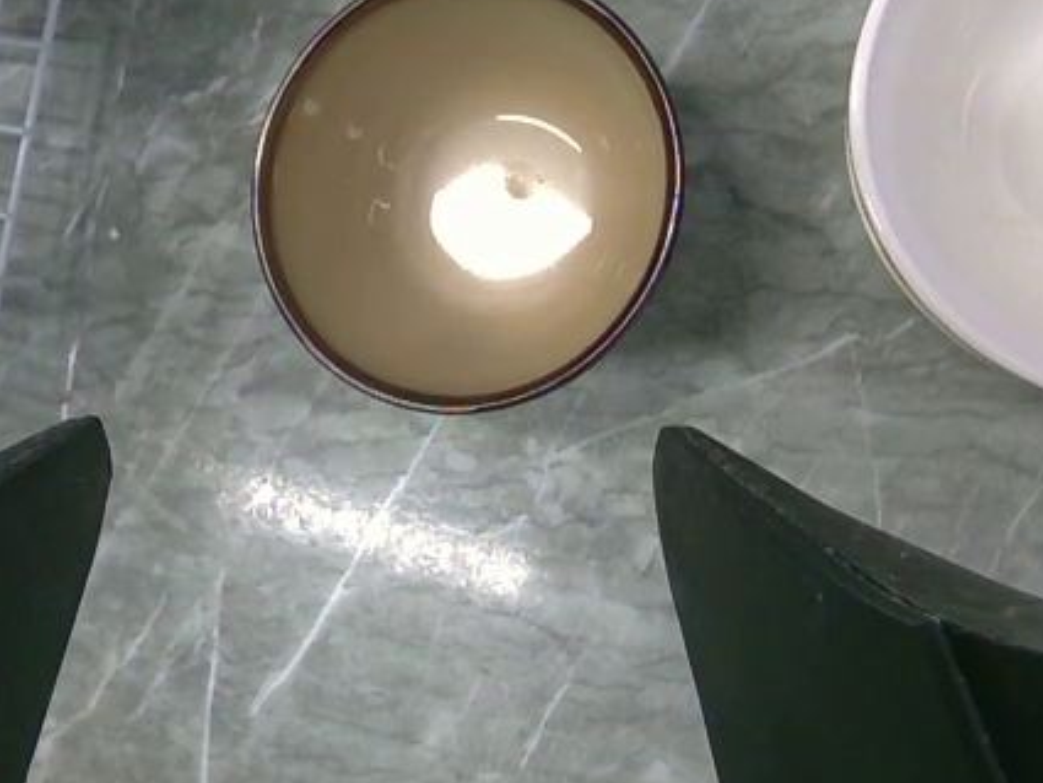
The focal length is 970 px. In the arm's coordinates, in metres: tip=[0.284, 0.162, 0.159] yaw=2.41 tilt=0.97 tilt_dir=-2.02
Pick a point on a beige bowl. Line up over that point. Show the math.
Beige bowl: pixel (469, 173)
Where the gripper would land: (588, 407)
Offset right in the picture ≈ -0.032 m
Offset up in the picture ≈ 0.069 m
Picture right, in the arm's axes = (cos(yaw), sin(yaw)) = (cos(2.41), sin(2.41)) = (-0.744, 0.668)
Picture up, in the arm's axes = (-sin(yaw), cos(yaw)) = (-0.668, -0.744)
Move = offset right × picture right + offset up × picture up = -0.032 × (-0.744, 0.668) + 0.069 × (-0.668, -0.744) = (-0.022, -0.073) m
New position = tip + move = (0.284, 0.162) + (-0.022, -0.073) = (0.262, 0.089) m
Length of the move = √((-0.022)² + (-0.073)²) = 0.076 m
Lined up before moving (within 0.02 m)? 0.076 ≥ 0.02, so no
